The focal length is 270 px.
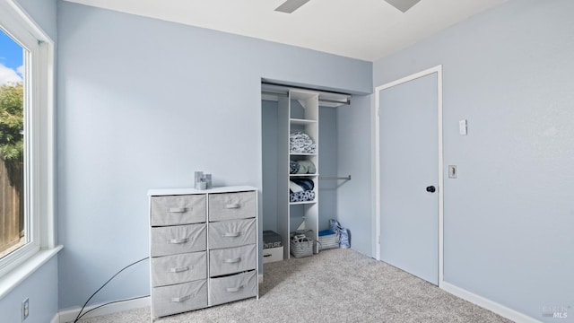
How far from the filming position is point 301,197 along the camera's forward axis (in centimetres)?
343

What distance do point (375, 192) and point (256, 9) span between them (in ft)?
7.74

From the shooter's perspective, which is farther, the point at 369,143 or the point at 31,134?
the point at 369,143

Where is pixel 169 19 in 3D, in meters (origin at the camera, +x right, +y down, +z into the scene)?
(-1.00, -1.21, 2.33)

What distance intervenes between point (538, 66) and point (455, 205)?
1209 mm

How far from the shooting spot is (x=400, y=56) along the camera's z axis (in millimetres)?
2984

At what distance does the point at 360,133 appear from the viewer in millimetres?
3541

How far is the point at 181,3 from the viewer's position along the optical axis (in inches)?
82.3

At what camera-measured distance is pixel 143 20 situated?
7.46ft

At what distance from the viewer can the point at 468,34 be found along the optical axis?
7.64ft

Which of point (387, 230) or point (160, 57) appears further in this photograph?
point (387, 230)

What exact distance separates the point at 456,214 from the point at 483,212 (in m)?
0.23

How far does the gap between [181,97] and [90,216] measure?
119cm

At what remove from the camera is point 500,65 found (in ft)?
6.97

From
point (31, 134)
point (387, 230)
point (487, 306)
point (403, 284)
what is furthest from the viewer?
point (387, 230)

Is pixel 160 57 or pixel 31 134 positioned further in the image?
pixel 160 57

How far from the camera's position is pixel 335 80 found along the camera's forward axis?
3137 millimetres

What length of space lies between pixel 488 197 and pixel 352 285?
141 cm

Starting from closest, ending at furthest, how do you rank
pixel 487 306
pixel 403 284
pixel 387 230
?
pixel 487 306, pixel 403 284, pixel 387 230

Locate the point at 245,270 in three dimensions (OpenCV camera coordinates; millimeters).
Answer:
(-356, 930, 2330)

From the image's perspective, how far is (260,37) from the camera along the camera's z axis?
2.68 m

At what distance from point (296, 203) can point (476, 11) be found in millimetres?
2511

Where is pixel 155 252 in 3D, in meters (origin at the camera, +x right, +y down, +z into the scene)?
(-0.98, 0.68, 2.03)
